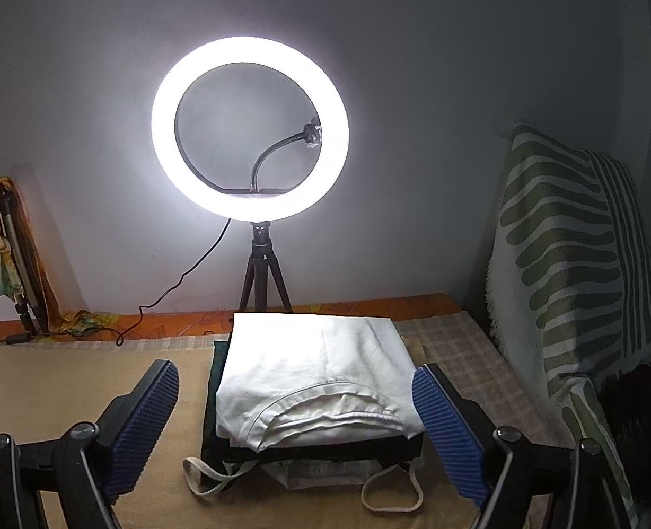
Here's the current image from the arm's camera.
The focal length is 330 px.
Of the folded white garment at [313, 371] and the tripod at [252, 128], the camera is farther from the tripod.
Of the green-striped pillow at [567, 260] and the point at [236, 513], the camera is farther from the green-striped pillow at [567, 260].
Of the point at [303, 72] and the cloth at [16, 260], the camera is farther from the cloth at [16, 260].
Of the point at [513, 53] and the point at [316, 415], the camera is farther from the point at [513, 53].
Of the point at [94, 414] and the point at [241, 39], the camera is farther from the point at [94, 414].
